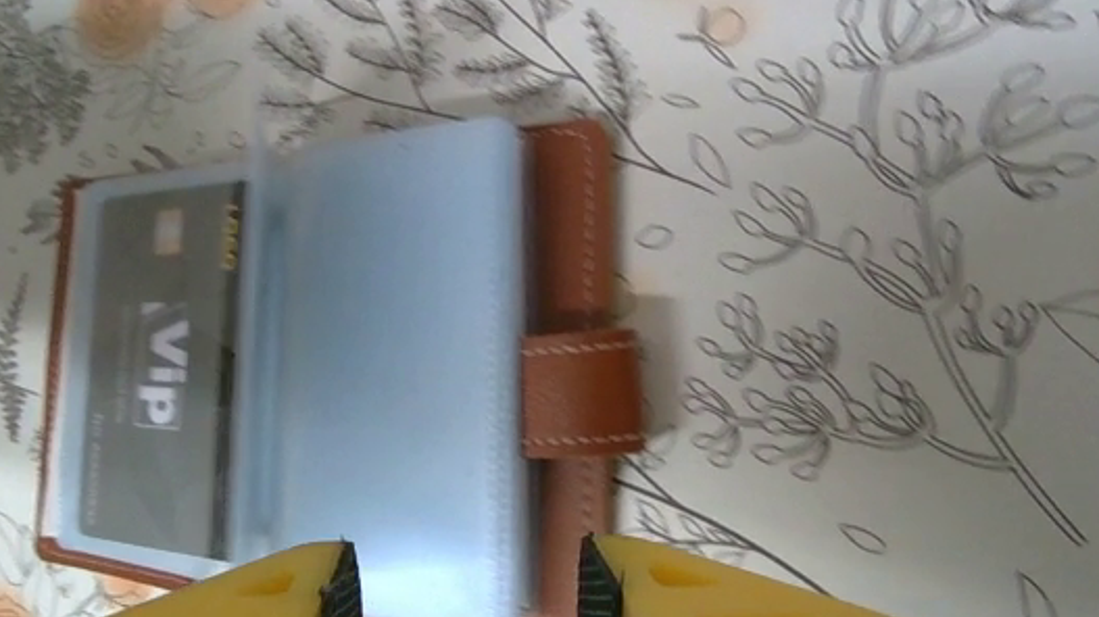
(1) width of the brown strap @ x=582, y=376? Reply in plain English.
Solution: roughly 20 mm
(2) Order the brown strap @ x=582, y=376 and the black VIP credit card @ x=159, y=338 by distance to the camera: which is closest? Reply in plain English.
Solution: the brown strap
(3) I'm wondering how far the black VIP credit card @ x=159, y=338 is from the brown strap @ x=582, y=376. Reply in plain English.
Solution: Just about 108 mm.
